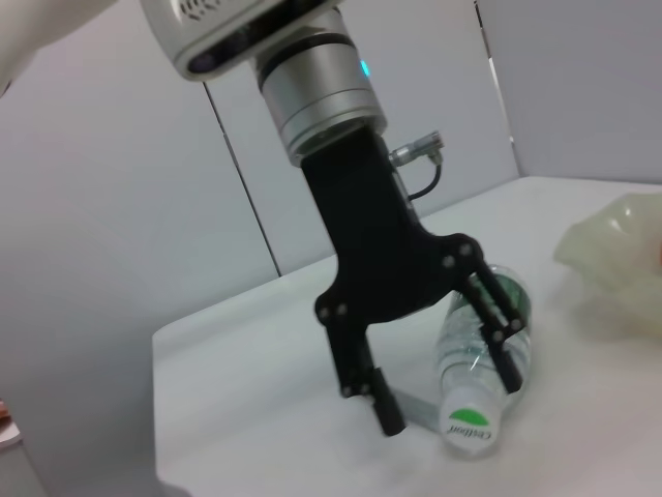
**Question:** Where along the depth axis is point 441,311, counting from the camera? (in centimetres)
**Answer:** 57.9 cm

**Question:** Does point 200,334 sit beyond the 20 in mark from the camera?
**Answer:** yes

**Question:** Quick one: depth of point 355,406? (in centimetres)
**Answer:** 46.7 cm

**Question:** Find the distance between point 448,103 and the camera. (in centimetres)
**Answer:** 91.4 cm

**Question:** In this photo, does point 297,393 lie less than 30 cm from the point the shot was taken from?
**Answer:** no

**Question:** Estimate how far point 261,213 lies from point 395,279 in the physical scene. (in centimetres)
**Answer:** 57.8 cm

